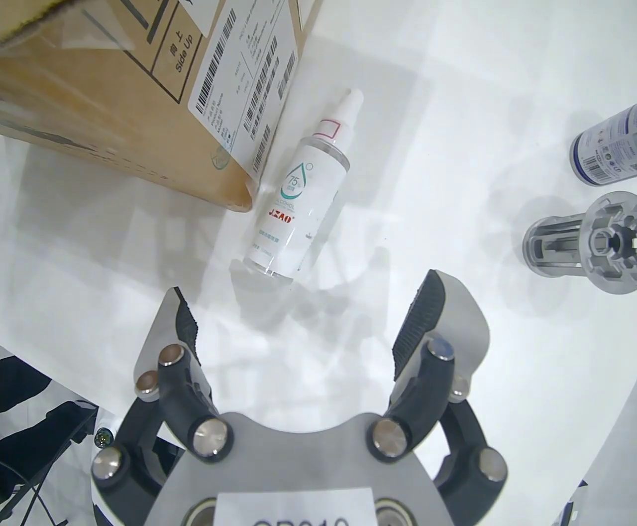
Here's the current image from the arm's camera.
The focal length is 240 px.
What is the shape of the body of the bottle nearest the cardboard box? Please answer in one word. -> Cylindrical
How long is the bottle near <294, 198> in actual size? (in millimetres) -> 150 millimetres.
To grasp the bottle near <294, 198>, what opening width is needed? (in millimetres) -> 36 millimetres.
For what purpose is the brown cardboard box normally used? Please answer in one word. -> Packaging
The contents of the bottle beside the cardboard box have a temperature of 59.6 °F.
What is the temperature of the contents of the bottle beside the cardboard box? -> The temperature of the contents is 59.6 °F.
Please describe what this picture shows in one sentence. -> A two-fingered gripper is positioned over a white surface holding a cardboard box, a bottle with a white nozzle, a partly visible labelled container and a grey slotted object.
